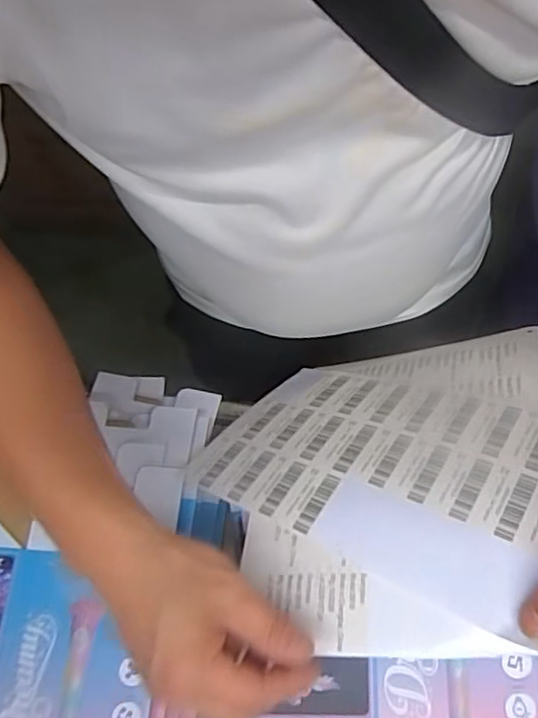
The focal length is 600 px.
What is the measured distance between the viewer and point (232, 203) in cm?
32.9

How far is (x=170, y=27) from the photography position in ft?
0.738

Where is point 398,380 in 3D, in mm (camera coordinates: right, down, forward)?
(107, 18, 465)

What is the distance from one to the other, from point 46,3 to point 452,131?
0.191m

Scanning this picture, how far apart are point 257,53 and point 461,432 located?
264mm

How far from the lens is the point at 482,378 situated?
42.6cm

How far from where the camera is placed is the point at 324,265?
372 mm

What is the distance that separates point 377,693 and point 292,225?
12.19 inches

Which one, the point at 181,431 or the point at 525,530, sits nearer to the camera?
the point at 525,530

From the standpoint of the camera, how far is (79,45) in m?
0.223

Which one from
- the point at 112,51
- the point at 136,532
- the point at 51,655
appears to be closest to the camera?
the point at 112,51

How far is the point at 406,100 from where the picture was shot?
0.903 ft

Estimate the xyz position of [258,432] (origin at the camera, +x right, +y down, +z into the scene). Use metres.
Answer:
(-0.003, 0.059, 0.465)

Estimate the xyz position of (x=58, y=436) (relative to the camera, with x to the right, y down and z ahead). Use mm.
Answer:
(-105, 41, 327)

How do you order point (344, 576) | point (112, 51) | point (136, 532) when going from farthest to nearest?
1. point (344, 576)
2. point (136, 532)
3. point (112, 51)

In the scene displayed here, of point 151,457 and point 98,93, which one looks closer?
point 98,93

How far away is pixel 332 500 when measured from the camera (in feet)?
1.275

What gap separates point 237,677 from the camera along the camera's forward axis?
0.287 m

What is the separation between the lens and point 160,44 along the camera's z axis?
0.230 metres

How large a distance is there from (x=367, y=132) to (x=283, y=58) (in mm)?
63

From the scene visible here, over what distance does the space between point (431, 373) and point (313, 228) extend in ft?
0.585

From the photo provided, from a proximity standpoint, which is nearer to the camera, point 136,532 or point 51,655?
point 136,532

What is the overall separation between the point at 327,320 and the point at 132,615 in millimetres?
239
